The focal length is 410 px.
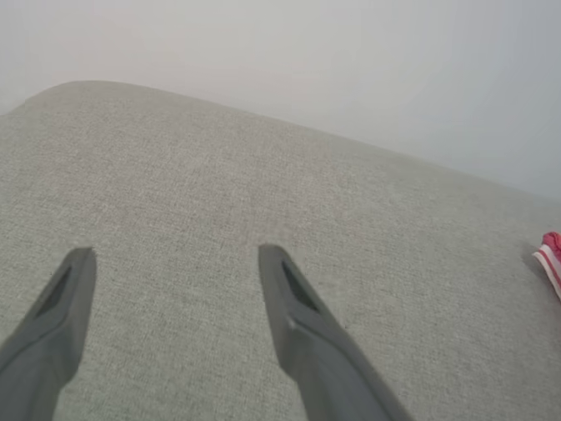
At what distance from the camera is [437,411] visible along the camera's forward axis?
0.225 meters

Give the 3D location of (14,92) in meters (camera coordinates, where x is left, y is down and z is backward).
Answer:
(0.458, -0.207, -0.621)

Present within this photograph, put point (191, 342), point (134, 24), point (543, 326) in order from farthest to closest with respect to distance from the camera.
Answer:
point (134, 24), point (543, 326), point (191, 342)

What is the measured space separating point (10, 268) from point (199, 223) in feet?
0.409

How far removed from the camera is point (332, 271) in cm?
28.1

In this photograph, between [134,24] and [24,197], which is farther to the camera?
[134,24]

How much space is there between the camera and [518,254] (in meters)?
0.347

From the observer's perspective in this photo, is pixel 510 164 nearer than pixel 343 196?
No

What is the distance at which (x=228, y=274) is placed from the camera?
25.3cm

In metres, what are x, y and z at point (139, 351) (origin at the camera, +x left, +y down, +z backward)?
(0.070, 0.071, -0.197)

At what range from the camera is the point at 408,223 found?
34.4cm

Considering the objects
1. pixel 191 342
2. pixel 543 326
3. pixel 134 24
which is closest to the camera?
pixel 191 342

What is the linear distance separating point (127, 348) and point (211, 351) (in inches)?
1.69

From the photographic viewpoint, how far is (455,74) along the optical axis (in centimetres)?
59.4

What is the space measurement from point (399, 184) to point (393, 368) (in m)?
0.191

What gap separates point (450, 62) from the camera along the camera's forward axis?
58.6cm

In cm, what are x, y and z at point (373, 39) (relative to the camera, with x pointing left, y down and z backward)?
(-12.1, -22.7, -57.0)

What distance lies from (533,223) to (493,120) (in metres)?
0.292

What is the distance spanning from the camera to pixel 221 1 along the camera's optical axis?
1.774 feet

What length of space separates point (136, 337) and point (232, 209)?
0.419ft

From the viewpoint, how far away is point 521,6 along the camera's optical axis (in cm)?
54.2

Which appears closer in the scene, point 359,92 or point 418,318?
point 418,318

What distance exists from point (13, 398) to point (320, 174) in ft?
1.087
